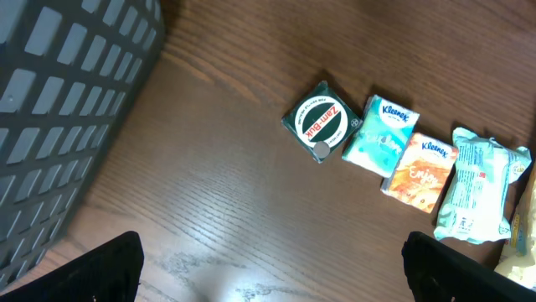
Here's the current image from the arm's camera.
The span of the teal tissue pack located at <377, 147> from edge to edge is 5.0 centimeters.
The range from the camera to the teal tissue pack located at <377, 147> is 28.0 centimeters.
